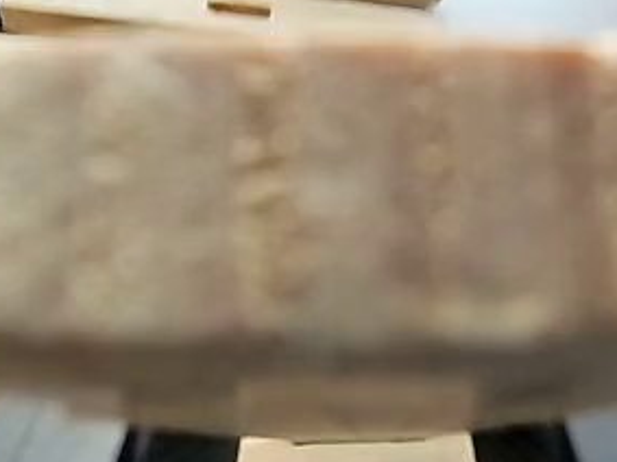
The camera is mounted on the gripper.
Input: Work out how far pixel (x=171, y=1) is from the camera's viewpoint. Give it in metres. Leave out the unit.
Output: 0.306
Input: From the camera's point of view, is pixel (x=615, y=83) more than 0.09 m away?
Output: nope
Input: Which one's nearer, pixel (x=400, y=458) or pixel (x=171, y=343)?
Output: pixel (x=171, y=343)
Input: Length of the straight line joining pixel (x=258, y=96) and pixel (x=400, y=458) (metres)? Leave out the unit.
Output: 0.199
